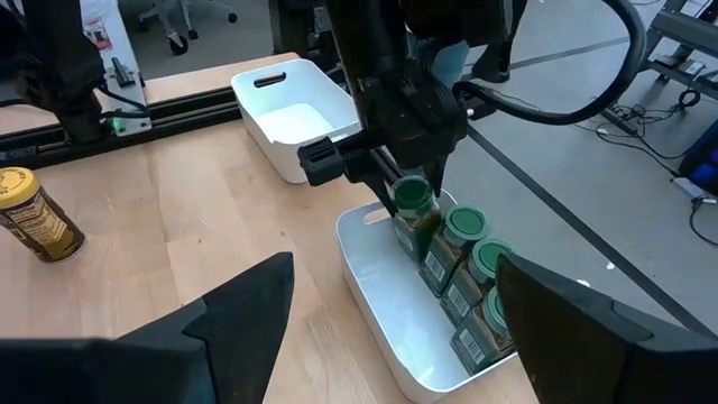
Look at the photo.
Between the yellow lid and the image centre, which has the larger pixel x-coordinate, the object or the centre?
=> The centre
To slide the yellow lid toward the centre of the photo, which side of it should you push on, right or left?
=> Left
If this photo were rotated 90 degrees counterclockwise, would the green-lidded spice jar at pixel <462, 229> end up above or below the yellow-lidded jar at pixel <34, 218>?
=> Above
